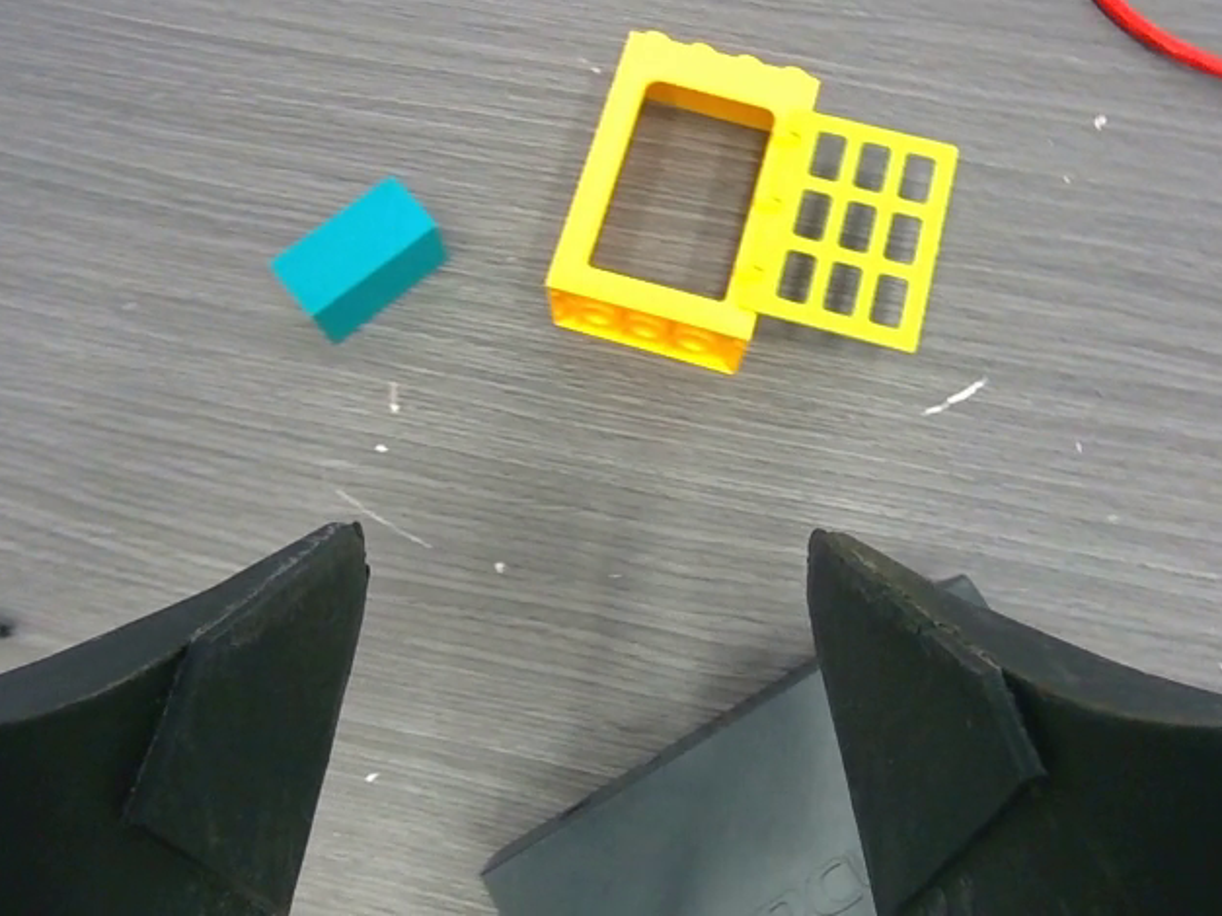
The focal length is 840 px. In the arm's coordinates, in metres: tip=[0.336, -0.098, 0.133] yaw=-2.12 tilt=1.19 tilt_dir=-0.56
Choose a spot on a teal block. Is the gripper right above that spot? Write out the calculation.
Teal block: pixel (357, 258)
Going straight down, the gripper lands at: (583, 627)
Error right in the image ≈ -0.072 m
Error up in the image ≈ 0.112 m
Image right, in the arm's axes = (cos(yaw), sin(yaw)) = (cos(-2.12), sin(-2.12)) = (-0.522, -0.853)
Image up, in the arm's axes = (-sin(yaw), cos(yaw)) = (0.853, -0.522)
Move = error right · image right + error up · image up = -0.072 · (-0.522, -0.853) + 0.112 · (0.853, -0.522) = (0.133, 0.003) m
Goal = tip + move = (0.336, -0.098) + (0.133, 0.003) = (0.469, -0.095) m
Length of the move = √(0.133² + 0.003²) = 0.133 m
Lined up (within 0.02 m)? 0.133 ≥ 0.02, so no
